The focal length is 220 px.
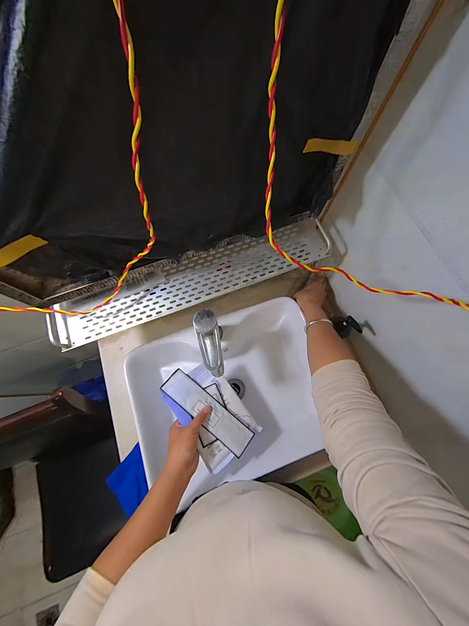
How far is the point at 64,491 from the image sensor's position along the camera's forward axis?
2.758ft

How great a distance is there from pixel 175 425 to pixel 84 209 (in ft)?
1.343

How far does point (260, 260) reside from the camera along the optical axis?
494 millimetres

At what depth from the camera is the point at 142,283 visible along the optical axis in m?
0.466

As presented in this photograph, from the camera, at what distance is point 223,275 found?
0.484 m

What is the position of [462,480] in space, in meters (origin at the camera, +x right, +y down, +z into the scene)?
(0.443, 0.324, 0.435)

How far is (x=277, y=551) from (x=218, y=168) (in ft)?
1.524

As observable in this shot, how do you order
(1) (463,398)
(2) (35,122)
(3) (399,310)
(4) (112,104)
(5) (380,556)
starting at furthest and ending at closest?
(3) (399,310) > (1) (463,398) > (4) (112,104) > (2) (35,122) > (5) (380,556)

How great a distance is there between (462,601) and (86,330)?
0.540 meters

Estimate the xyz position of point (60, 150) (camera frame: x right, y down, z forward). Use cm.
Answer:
(-16.6, -15.5, 21.4)

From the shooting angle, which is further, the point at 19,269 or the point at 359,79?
the point at 19,269

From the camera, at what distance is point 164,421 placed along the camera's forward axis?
1.729ft

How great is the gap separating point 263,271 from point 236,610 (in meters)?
0.454

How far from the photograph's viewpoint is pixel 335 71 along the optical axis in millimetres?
260

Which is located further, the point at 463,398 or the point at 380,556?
the point at 463,398

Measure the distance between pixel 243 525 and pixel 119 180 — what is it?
0.402m

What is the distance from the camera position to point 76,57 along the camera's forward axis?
174 millimetres

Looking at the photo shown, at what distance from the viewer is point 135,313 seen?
456 millimetres

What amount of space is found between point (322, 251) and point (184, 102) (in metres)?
0.360

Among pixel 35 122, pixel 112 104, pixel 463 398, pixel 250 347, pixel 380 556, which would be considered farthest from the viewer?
pixel 250 347

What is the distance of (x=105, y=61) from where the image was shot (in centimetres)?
18.5

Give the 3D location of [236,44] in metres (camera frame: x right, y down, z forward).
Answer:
(0.002, -0.310, 0.259)

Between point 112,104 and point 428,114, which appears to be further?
point 428,114
